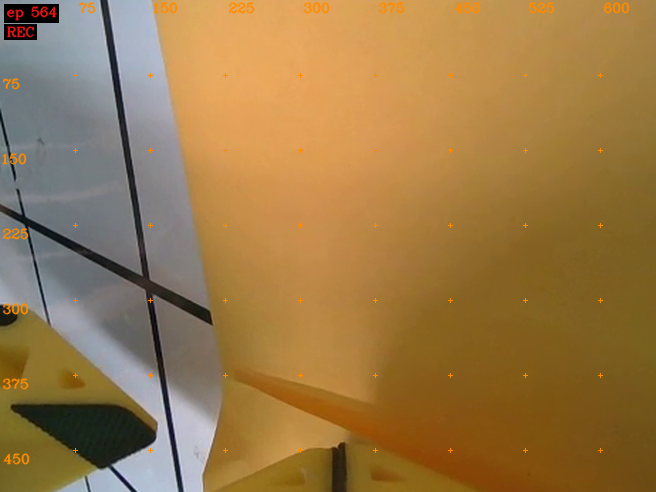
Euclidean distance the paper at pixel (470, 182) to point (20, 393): 3.7 inches
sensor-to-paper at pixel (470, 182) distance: 2.9 inches
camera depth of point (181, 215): 5.2 inches
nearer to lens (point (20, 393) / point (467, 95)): point (467, 95)
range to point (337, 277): 3.9 inches
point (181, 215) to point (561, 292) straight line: 3.6 inches
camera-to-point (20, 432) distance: 4.4 inches
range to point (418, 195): 3.2 inches
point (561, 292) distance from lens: 2.7 inches
